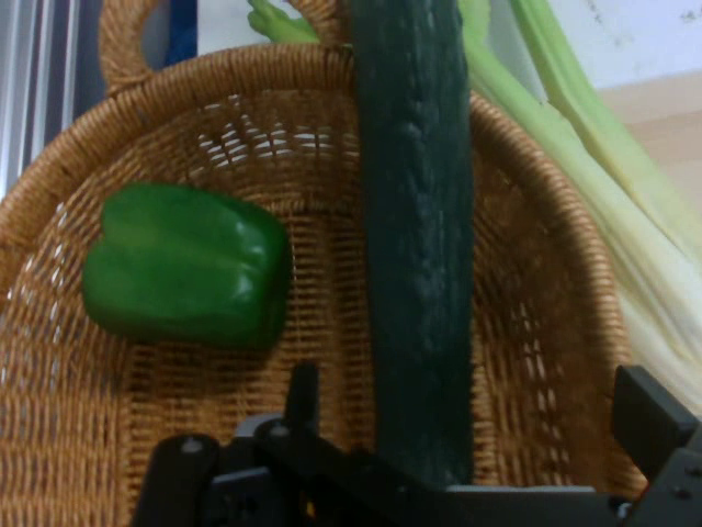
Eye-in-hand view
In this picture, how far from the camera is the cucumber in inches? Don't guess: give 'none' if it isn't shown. 9.1
